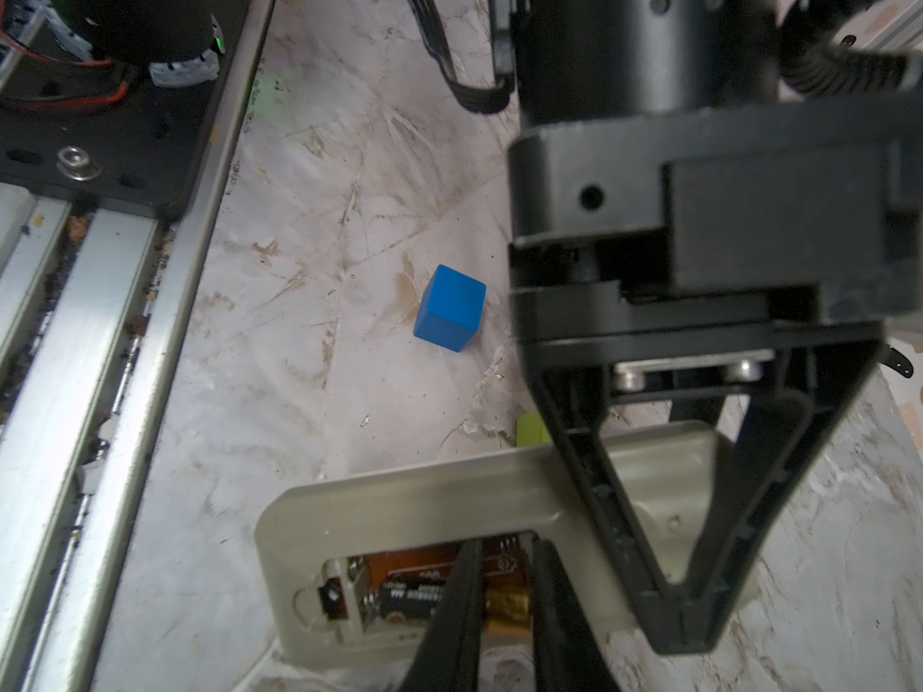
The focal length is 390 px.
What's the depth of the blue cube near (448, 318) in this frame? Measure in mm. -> 207 mm
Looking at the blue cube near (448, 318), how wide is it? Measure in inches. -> 1.3 in
